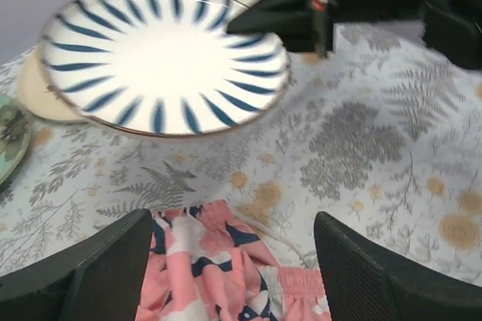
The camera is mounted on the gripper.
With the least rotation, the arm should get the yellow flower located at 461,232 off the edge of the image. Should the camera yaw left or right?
Left
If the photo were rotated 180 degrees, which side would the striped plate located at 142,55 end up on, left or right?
Right
